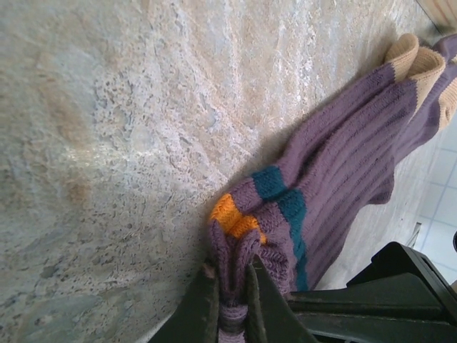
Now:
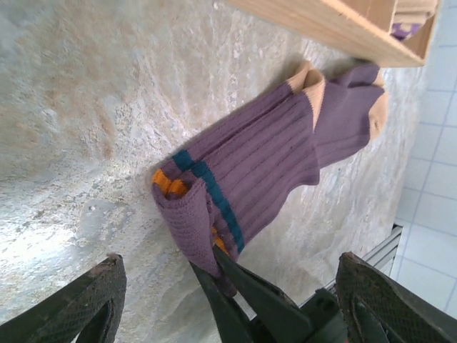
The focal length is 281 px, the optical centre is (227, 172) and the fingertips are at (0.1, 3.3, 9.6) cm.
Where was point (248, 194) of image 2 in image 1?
[324, 228]
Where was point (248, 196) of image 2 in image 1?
[323, 230]
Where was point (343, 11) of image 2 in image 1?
out of view
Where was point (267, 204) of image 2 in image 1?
[337, 237]
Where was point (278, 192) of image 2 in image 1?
[350, 219]
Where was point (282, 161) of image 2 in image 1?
[363, 179]
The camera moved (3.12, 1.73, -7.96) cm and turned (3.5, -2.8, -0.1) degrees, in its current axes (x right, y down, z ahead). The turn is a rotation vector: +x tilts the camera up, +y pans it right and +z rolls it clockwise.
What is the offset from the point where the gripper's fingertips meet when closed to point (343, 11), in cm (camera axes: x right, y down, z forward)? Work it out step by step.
Same point in image 1: out of view, so can't triangulate
Depth ≈ 15.8 cm
Right of the camera ≈ 6.6 cm
Down from the camera ≈ -9.2 cm
Offset = (right, down, depth) - fingertips = (6.6, -9.2, 15.8) - (0.1, 3.3, 9.6) = (6.5, -12.5, 6.2) cm
Is that point where the fingertips would close? no
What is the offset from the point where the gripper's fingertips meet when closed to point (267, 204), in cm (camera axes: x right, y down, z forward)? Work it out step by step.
Same point in image 1: (337, 237)
Lens distortion: small
Without the rotation = (337, 237) rotated by (-3.5, 2.8, 0.1) degrees = (355, 257)
Disparity in x = 355 - 267 = 88 px
Pixels from centre = 355 - 227 = 128 px
Depth = (focal length · move right - pixels from centre · move ahead) / disparity = (281 · 3.12 - 128 · (-7.96)) / 88 = (876.72 - (-1018.88)) / 88 = 1895.6 / 88 = 21.5 cm
Right of the camera = (x - centre x) · depth / focal length = (267 - 227) · 21.5 / 281 = 3.1 cm
Down from the camera = (y - centre y) · depth / focal length = (204 - 172) · 21.5 / 281 = 2.4 cm
Offset = (right, down, depth) - fingertips = (3.1, 2.4, 21.5) - (0.1, 3.3, 9.6) = (3.0, -0.9, 11.9) cm
Is that point where the fingertips would close? no
